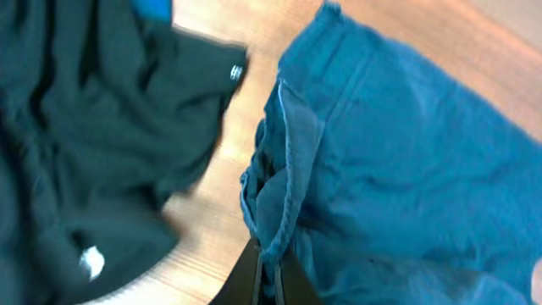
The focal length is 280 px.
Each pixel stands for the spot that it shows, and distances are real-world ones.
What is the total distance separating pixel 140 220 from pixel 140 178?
1.64 inches

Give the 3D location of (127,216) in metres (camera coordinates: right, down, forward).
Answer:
(-0.134, 0.059, 0.254)

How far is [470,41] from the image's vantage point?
42.3 cm

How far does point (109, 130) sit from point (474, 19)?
0.541 m

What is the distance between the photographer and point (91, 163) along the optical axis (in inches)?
10.52

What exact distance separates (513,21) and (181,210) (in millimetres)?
557

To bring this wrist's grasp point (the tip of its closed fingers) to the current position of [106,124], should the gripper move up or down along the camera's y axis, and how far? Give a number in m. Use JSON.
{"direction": "up", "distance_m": 0.062}

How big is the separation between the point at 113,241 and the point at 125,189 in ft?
0.180

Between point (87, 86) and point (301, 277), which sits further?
point (87, 86)

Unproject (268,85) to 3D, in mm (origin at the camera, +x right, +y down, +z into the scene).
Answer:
(-3, -86, 347)

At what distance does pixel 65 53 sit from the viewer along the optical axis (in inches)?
10.21

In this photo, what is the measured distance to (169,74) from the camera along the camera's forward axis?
12.22 inches

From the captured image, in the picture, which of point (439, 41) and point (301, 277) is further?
point (439, 41)

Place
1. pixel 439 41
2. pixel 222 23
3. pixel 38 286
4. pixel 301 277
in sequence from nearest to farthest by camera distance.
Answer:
pixel 301 277 → pixel 38 286 → pixel 222 23 → pixel 439 41

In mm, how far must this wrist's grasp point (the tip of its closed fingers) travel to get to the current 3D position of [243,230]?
234

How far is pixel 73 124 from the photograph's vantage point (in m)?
0.266

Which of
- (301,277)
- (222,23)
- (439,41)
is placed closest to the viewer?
(301,277)

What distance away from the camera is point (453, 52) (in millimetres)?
413

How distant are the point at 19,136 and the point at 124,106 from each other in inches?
3.67

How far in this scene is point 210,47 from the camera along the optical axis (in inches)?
12.68

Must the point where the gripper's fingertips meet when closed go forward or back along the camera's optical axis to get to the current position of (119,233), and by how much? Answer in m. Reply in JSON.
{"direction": "forward", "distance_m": 0.160}

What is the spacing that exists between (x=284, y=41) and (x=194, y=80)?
13.1 centimetres

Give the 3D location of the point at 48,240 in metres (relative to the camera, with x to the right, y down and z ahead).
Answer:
(-0.211, 0.083, 0.258)

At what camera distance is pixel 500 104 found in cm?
42.0

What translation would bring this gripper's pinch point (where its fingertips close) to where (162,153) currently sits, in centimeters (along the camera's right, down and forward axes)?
(-11.3, -3.3, 19.1)

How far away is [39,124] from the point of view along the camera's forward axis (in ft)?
0.850
